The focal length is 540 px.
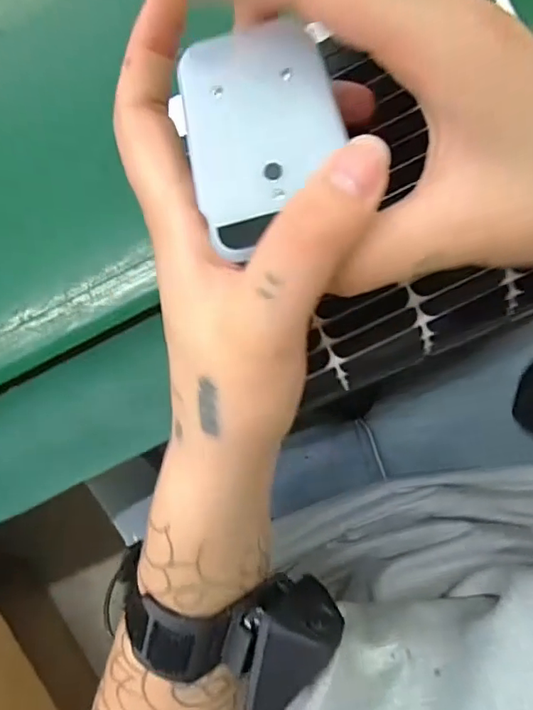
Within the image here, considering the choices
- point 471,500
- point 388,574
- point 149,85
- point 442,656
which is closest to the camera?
point 149,85

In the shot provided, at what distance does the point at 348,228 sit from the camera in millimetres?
141

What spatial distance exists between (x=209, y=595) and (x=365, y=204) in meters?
0.166

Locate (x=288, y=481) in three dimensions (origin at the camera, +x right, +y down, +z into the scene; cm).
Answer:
(1.6, 9.2, 39.4)

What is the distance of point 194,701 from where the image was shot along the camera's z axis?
0.801ft

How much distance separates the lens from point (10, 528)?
954mm

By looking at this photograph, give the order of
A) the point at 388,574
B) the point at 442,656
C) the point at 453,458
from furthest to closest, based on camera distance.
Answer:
the point at 453,458, the point at 388,574, the point at 442,656

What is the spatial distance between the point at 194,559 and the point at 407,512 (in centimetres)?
20.1

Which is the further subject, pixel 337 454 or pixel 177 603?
pixel 337 454

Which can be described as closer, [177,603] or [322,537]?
[177,603]

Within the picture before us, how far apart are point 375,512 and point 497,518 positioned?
7.8 centimetres

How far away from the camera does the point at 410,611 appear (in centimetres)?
27.2

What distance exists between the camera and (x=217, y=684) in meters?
0.248

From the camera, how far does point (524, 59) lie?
14.1cm

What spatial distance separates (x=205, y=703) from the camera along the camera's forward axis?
0.811 feet

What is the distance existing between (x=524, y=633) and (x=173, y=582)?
0.153 m

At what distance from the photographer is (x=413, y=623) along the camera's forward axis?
0.267m

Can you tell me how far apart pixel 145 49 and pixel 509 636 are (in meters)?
0.269

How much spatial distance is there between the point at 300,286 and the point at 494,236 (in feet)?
0.189

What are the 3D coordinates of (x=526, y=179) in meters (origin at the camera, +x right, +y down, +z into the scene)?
(0.070, -0.047, 0.146)

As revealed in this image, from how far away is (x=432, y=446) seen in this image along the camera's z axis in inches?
16.07

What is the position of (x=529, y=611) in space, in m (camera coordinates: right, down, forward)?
(0.119, 0.116, 0.244)

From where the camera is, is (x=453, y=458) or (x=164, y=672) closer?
(x=164, y=672)
